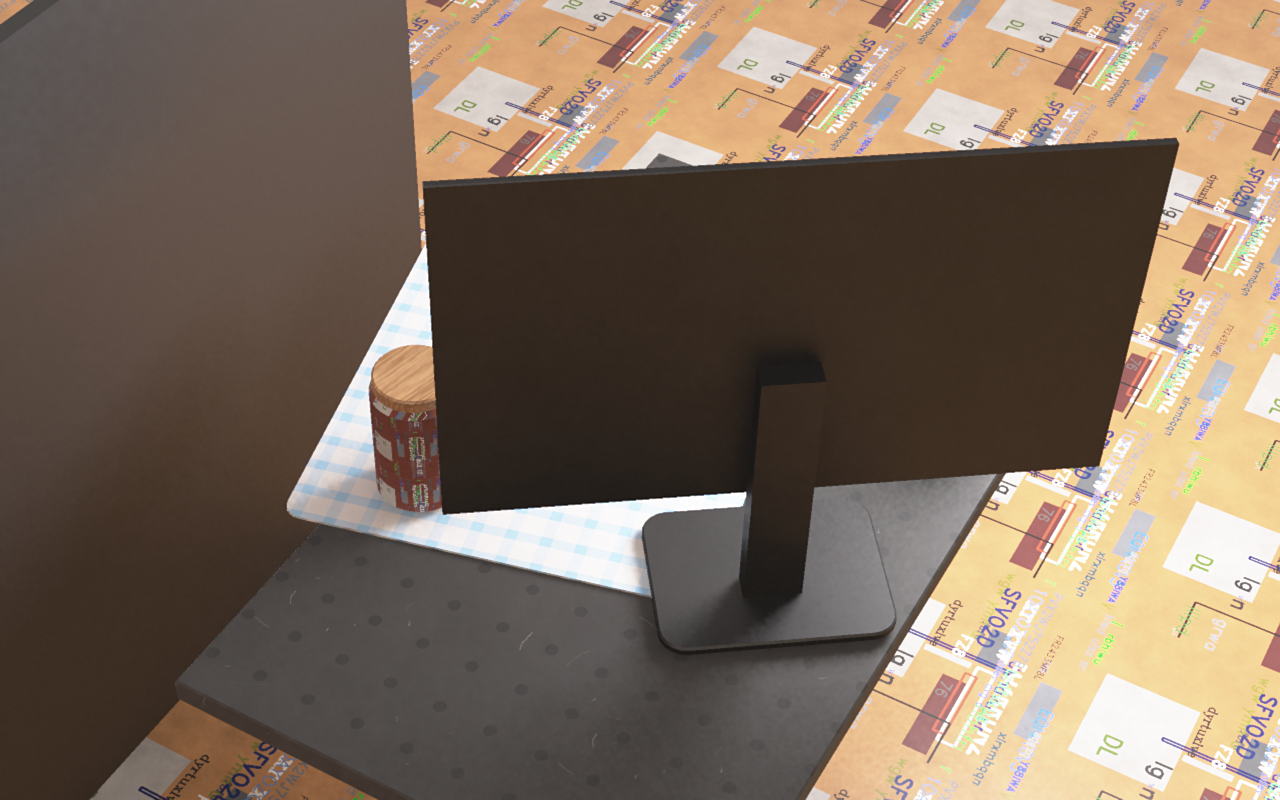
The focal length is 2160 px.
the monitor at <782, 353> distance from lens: 1.80 metres
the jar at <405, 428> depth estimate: 1.97 metres
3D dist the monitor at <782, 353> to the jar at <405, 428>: 0.38 metres
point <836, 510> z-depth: 2.06 metres
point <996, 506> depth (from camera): 2.94 metres
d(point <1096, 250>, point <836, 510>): 0.42 metres
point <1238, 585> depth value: 2.84 metres
